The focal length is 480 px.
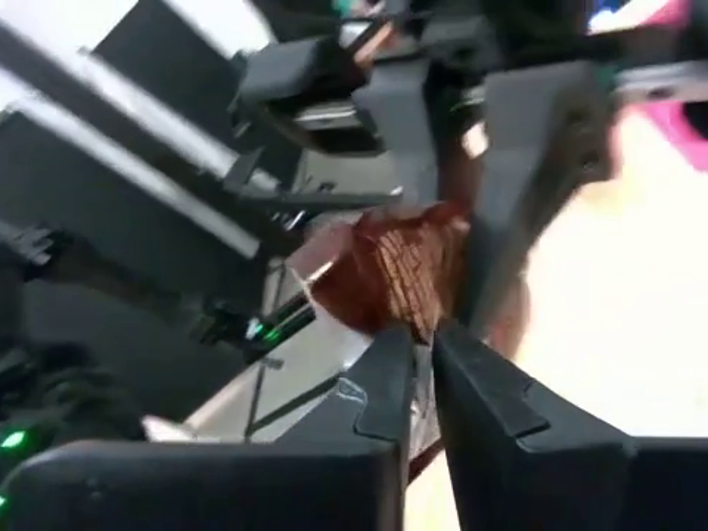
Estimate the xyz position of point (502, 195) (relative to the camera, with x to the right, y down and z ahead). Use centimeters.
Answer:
(4.1, -1.9, 13.0)

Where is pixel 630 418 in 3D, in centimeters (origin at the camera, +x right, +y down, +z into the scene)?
(21.4, 11.8, 35.6)

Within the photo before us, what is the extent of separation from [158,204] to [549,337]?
9.890 ft

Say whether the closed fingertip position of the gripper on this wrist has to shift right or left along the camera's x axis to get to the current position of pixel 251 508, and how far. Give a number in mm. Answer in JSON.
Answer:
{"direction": "left", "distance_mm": 25}

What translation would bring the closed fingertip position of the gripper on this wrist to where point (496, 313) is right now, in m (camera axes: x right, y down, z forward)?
(0.024, -0.004, 0.030)

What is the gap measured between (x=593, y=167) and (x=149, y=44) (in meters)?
3.53

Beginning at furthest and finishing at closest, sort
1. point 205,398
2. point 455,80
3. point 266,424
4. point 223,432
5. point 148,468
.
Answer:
point 205,398 > point 223,432 > point 266,424 > point 455,80 > point 148,468

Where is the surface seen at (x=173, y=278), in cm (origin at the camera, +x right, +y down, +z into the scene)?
(-108.7, 7.5, 298.0)

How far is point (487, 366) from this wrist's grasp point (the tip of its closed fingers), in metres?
0.03

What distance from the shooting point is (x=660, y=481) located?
3.4 centimetres

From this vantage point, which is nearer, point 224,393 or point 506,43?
point 506,43

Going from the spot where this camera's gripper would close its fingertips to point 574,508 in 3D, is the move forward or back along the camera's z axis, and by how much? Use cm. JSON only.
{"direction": "back", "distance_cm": 6.5}

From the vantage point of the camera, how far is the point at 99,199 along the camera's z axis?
9.605 ft

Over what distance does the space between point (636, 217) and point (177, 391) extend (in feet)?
11.09

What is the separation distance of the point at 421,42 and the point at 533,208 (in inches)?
2.49

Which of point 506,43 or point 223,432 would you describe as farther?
point 223,432

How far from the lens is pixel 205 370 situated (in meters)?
3.35

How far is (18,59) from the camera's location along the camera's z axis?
566mm

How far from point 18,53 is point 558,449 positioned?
70.2cm

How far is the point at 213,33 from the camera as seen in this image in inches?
126.10

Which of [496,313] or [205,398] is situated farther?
[205,398]

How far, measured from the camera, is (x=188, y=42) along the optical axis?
3137 millimetres

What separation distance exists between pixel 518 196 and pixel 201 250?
315.5 cm

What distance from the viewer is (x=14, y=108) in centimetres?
288.7

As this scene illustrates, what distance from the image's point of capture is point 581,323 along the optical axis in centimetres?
43.3

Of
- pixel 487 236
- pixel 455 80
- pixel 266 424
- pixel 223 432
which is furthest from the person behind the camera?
pixel 223 432

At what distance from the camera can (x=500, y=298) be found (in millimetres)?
137
